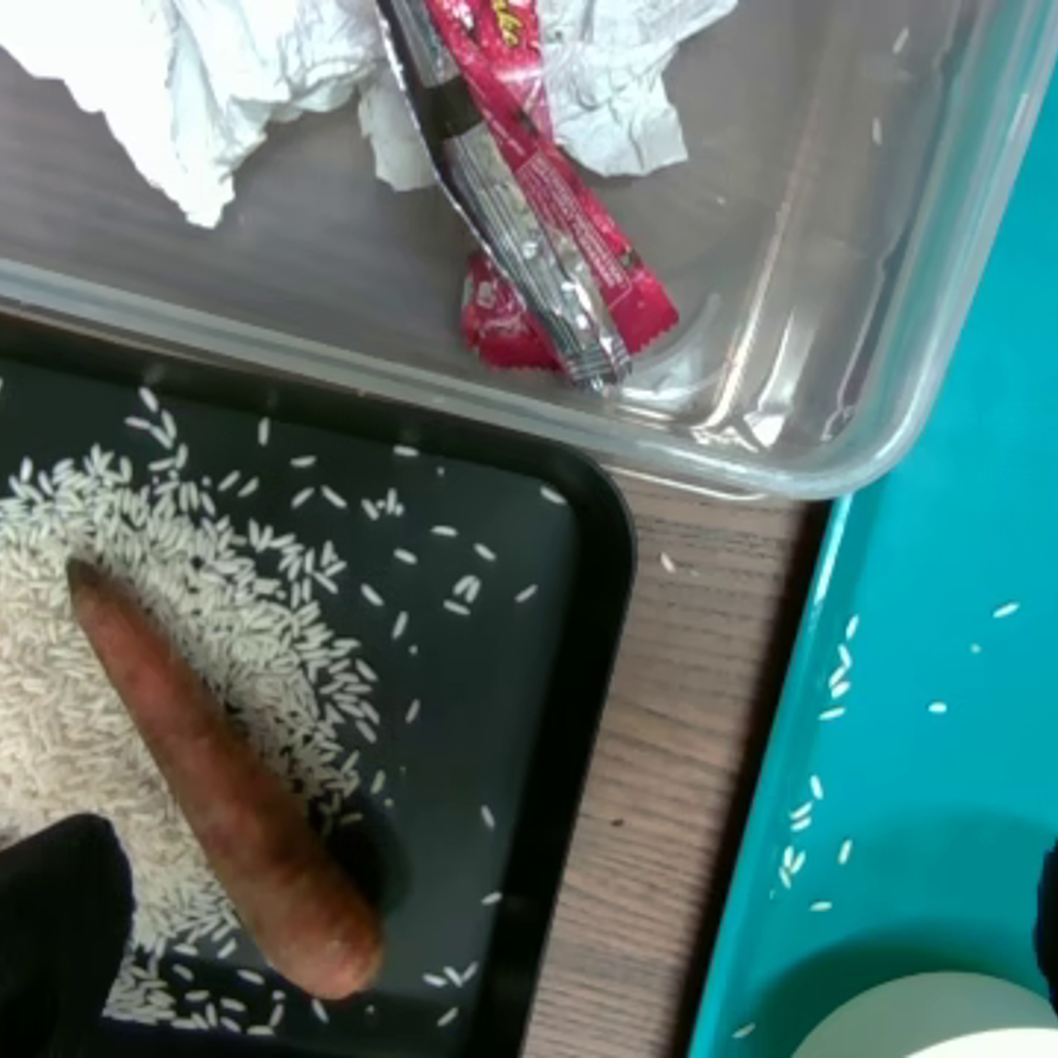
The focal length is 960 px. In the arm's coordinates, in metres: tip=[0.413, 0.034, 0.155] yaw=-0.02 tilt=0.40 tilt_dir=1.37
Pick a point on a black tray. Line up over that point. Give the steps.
Black tray: pixel (592, 636)
Spot straight below the gripper: (540, 619)
Gap right in the image ≈ 0.013 m
Gap up in the image ≈ -0.004 m
Image right, in the arm's axes = (cos(yaw), sin(yaw)) = (cos(-0.02), sin(-0.02)) = (1.000, -0.020)
Image up, in the arm's axes = (-sin(yaw), cos(yaw)) = (0.020, 1.000)
Move = gap right × image right + gap up × image up = 0.013 × (1.000, -0.020) + (-0.004) × (0.020, 1.000) = (0.013, -0.004) m
New position = tip + move = (0.413, 0.034) + (0.013, -0.004) = (0.426, 0.030) m
Distance to move = √(0.013² + (-0.004)²) = 0.014 m
Already lined up (within 0.02 m)? 0.014 < 0.02, so yes
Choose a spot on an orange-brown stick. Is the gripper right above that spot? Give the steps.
Orange-brown stick: pixel (218, 780)
Spot straight below the gripper: (540, 619)
Gap right in the image ≈ -0.078 m
Gap up in the image ≈ -0.036 m
Image right, in the arm's axes = (cos(yaw), sin(yaw)) = (cos(-0.02), sin(-0.02)) = (1.000, -0.020)
Image up, in the arm's axes = (-sin(yaw), cos(yaw)) = (0.020, 1.000)
Move = gap right × image right + gap up × image up = -0.078 × (1.000, -0.020) + (-0.036) × (0.020, 1.000) = (-0.079, -0.034) m
New position = tip + move = (0.413, 0.034) + (-0.079, -0.034) = (0.334, 0.000) m
Distance to move = √((-0.079)² + (-0.034)²) = 0.086 m
Lined up (within 0.02 m)? 0.086 ≥ 0.02, so no
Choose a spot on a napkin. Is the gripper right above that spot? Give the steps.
Napkin: pixel (218, 72)
Spot straight below the gripper: (540, 619)
Gap right in the image ≈ -0.067 m
Gap up in the image ≈ 0.120 m
Image right, in the arm's axes = (cos(yaw), sin(yaw)) = (cos(-0.02), sin(-0.02)) = (1.000, -0.020)
Image up, in the arm's axes = (-sin(yaw), cos(yaw)) = (0.020, 1.000)
Move = gap right × image right + gap up × image up = -0.067 × (1.000, -0.020) + 0.120 × (0.020, 1.000) = (-0.065, 0.121) m
New position = tip + move = (0.413, 0.034) + (-0.065, 0.121) = (0.348, 0.155) m
Distance to move = √((-0.065)² + 0.121²) = 0.137 m
Lined up (within 0.02 m)? 0.137 ≥ 0.02, so no
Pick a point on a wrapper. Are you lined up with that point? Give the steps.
Wrapper: pixel (524, 204)
Spot straight below the gripper: (540, 619)
Gap right in the image ≈ -0.005 m
Gap up in the image ≈ 0.094 m
Image right, in the arm's axes = (cos(yaw), sin(yaw)) = (cos(-0.02), sin(-0.02)) = (1.000, -0.020)
Image up, in the arm's axes = (-sin(yaw), cos(yaw)) = (0.020, 1.000)
Move = gap right × image right + gap up × image up = -0.005 × (1.000, -0.020) + 0.094 × (0.020, 1.000) = (-0.003, 0.094) m
New position = tip + move = (0.413, 0.034) + (-0.003, 0.094) = (0.410, 0.128) m
Distance to move = √((-0.003)² + 0.094²) = 0.094 m
Lined up (within 0.02 m)? 0.094 ≥ 0.02, so no
